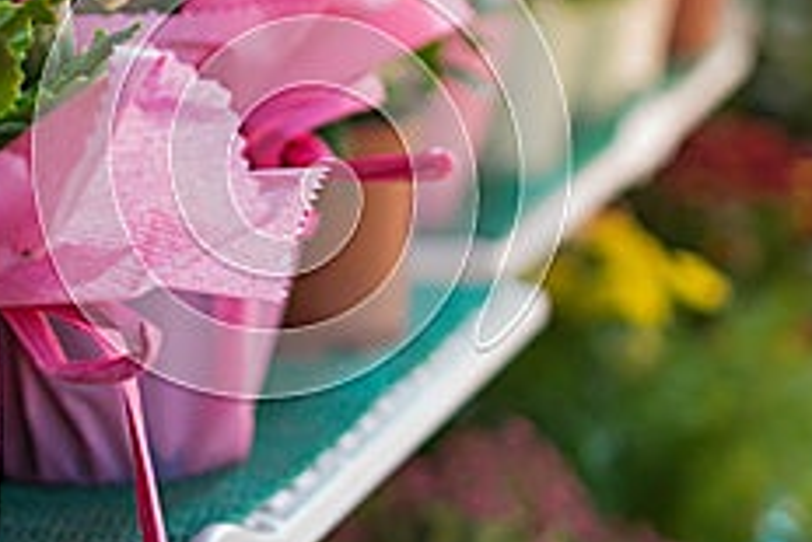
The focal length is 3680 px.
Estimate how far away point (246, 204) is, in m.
1.198
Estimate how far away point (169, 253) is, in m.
1.194
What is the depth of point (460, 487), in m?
2.068
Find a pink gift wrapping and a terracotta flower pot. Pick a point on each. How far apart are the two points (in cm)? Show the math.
Pink gift wrapping: at (166, 253), depth ≈ 119.3 cm
Terracotta flower pot: at (355, 257), depth ≈ 138.9 cm
Gap in the image plane ≈ 6.4 cm
Depth gap = 138.9 - 119.3 = 19.6 cm
Total distance = sqrt(gap in the image plane^2 + depth gap^2) = sqrt(6.4^2 + 19.6^2) = 20.6 cm
